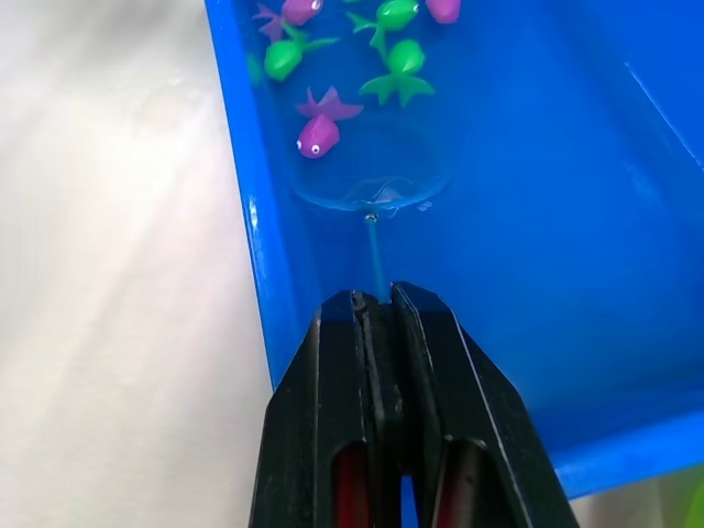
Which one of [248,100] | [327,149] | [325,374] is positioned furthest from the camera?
[327,149]

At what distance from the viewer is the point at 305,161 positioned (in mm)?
180

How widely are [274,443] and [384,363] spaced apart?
0.02 meters

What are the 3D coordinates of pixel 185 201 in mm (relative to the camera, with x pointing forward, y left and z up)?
(218, 85, 30)

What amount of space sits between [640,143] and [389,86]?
110 mm

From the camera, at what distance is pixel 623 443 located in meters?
0.08

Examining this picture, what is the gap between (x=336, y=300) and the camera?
0.257ft

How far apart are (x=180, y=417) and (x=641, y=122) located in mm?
235

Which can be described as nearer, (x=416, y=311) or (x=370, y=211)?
(x=416, y=311)

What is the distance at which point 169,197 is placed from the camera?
0.724 ft

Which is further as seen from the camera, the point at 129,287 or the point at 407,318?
the point at 129,287

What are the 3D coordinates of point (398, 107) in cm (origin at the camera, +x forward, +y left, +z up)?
(18.7, -2.0, 6.7)

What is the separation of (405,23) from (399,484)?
204mm

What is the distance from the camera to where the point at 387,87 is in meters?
0.19

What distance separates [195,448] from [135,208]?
0.12 meters

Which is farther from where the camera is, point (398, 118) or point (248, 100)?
point (398, 118)

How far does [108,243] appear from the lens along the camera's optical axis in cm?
21.5

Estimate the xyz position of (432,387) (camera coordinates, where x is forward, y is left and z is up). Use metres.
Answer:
(0.061, -0.011, -0.018)

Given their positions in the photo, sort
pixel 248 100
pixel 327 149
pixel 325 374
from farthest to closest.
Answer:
1. pixel 327 149
2. pixel 248 100
3. pixel 325 374

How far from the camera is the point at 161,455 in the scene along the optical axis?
17.7 centimetres

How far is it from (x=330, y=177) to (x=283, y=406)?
0.13 m

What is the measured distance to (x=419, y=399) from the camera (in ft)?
0.21

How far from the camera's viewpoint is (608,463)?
0.08m
